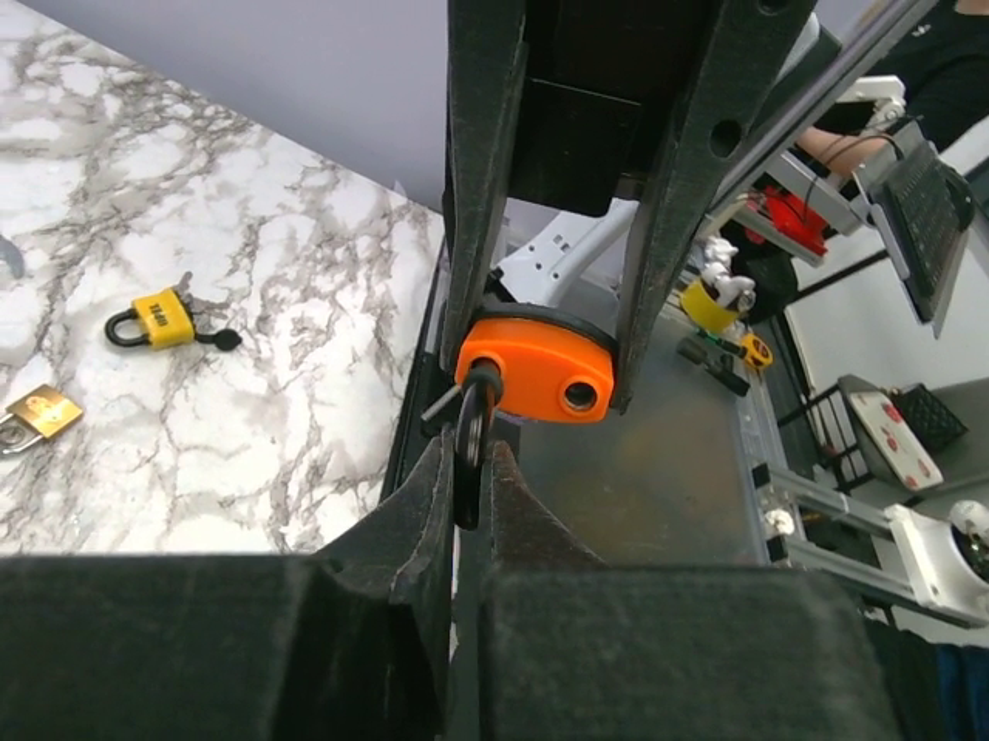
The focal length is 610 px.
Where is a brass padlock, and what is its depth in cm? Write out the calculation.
Pixel: (39, 416)
Edges: (20, 400), (45, 439)
Size in the image = sqrt((45 - 20)^2 + (439 - 400)^2) = 46 px
Real size ≈ 3.6 cm
Distance from the camera = focal length * real size / size in the image = 610 * 3.6 / 46 = 47.7 cm
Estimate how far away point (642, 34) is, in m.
0.150
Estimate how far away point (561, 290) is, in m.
0.576
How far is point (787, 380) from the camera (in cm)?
276.9
